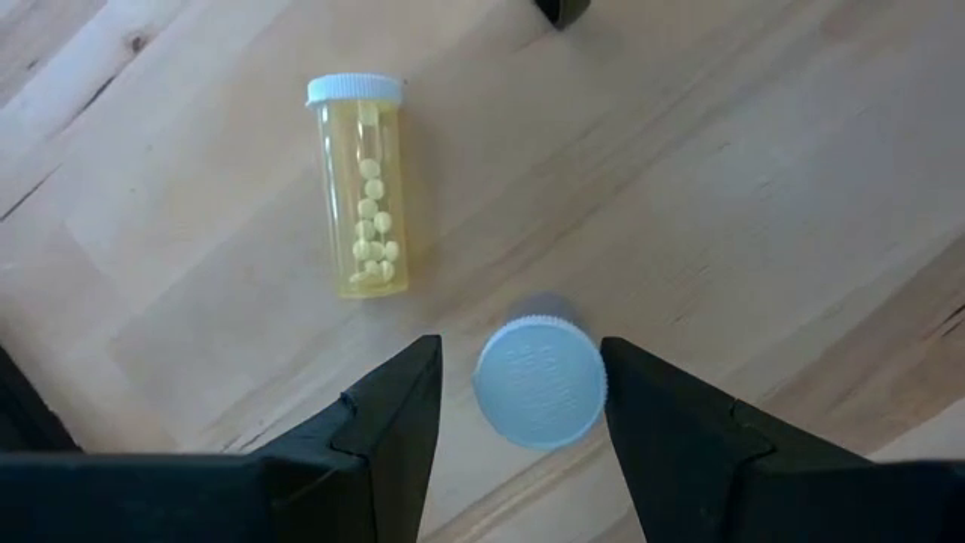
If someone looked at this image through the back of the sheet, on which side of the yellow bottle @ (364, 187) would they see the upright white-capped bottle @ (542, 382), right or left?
Left

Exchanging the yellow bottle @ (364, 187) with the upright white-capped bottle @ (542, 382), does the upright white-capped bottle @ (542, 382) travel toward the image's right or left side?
Left

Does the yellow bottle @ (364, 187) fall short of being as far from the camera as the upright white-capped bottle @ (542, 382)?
No

